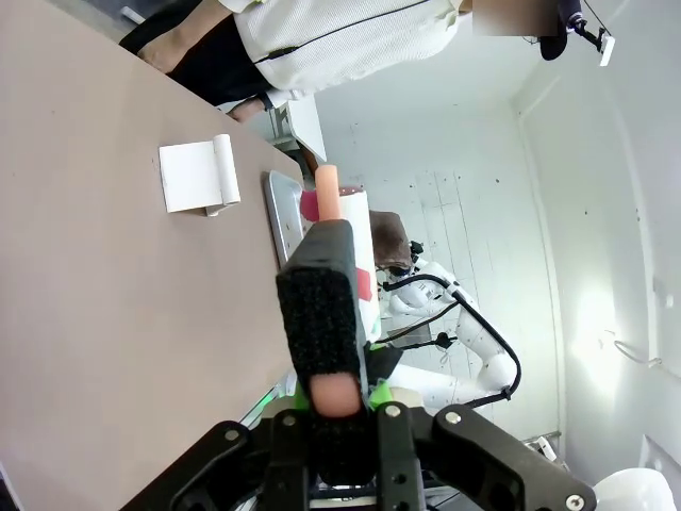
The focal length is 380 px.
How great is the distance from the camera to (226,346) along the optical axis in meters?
0.62

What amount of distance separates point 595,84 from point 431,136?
203.7 centimetres

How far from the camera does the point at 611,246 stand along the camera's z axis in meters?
2.35

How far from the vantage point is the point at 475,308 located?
1.24 meters

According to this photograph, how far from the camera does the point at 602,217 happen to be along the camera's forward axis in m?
2.41

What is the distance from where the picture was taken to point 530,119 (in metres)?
3.35

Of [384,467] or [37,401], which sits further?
[37,401]

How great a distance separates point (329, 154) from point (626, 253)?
3.09 metres

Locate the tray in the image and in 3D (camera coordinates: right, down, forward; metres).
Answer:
(279, 212), at (-0.185, -0.169, 1.017)

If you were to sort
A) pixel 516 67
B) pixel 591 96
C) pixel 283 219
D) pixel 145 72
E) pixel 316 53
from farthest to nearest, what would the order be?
pixel 516 67, pixel 591 96, pixel 283 219, pixel 316 53, pixel 145 72

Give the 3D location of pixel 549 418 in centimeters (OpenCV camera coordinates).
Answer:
(237.8, 169.5, 389.4)

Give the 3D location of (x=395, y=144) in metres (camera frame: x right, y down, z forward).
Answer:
(0.509, -1.402, 3.943)

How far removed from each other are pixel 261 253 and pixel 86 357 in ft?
1.82

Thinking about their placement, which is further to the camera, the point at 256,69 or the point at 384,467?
the point at 256,69

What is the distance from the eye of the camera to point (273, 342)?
82.8cm

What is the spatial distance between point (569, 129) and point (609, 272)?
116.8cm

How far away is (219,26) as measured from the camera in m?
0.65

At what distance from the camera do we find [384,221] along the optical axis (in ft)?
3.48
